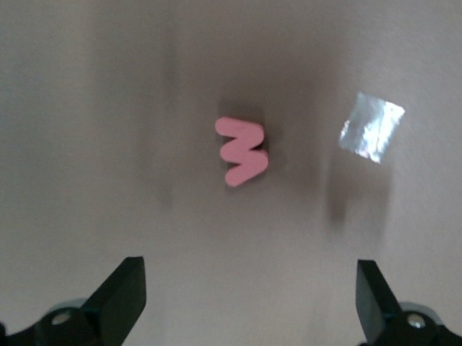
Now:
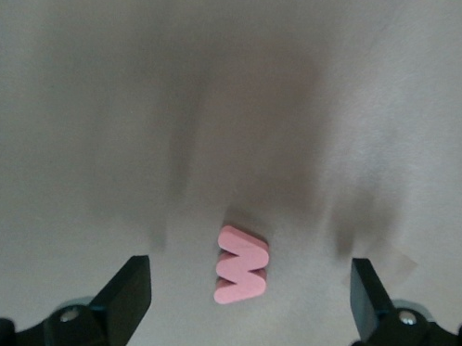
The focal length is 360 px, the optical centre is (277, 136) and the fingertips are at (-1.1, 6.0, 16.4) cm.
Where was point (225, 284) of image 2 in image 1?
[232, 166]
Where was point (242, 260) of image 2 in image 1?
[241, 140]
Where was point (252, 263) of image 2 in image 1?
[251, 141]
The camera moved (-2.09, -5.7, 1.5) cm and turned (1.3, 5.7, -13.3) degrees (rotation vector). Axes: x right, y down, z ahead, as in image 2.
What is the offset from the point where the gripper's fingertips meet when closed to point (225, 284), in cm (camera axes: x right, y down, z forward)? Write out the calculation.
Match in image 1: (232, 166)
Lens distortion: small
Without the rotation = (232, 166) rotated by (-1.3, -5.7, 13.3) degrees = (188, 159)
Shift in y = 159 − 284 = -125 px
Pixels from centre = 159 − 136 = 23 px
Depth = (focal length × move down − pixels from centre × move ahead) / shift = (360 × (-5.7) − 23 × 1.5) / (-125) = (-2052 − 34.5) / (-125) = -2086.5 / (-125) = 16.7 cm
Right of the camera = (x − centre x) × depth / focal length = (225 − 277) × 16.7 / 360 = -2.4 cm
Down from the camera = (y − centre y) × depth / focal length = (284 − 136) × 16.7 / 360 = 6.9 cm
From the fingertips = (right, down, depth) − fingertips = (-2.4, 6.9, 16.7) − (-1.1, 6.0, 16.4) = (-1.3, 0.9, 0.3) cm
Between the fingers? yes
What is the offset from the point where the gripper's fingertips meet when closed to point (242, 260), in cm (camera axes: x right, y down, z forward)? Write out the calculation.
Match in image 1: (241, 140)
Lens distortion: small
Without the rotation = (241, 140) rotated by (-1.3, -5.7, 13.3) degrees = (204, 136)
Shift in y = 136 − 260 = -124 px
Pixels from centre = 136 − 136 = 0 px
Depth = (focal length × move down − pixels from centre × move ahead) / shift = (360 × (-5.7) − 0 × 1.5) / (-124) = (-2052 − 0) / (-124) = -2052 / (-124) = 16.5 cm
Right of the camera = (x − centre x) × depth / focal length = (242 − 277) × 16.5 / 360 = -1.6 cm
Down from the camera = (y − centre y) × depth / focal length = (260 − 136) × 16.5 / 360 = 5.7 cm
From the fingertips = (right, down, depth) − fingertips = (-1.6, 5.7, 16.5) − (-1.1, 6.0, 16.4) = (-0.5, -0.3, 0.1) cm
Between the fingers? yes
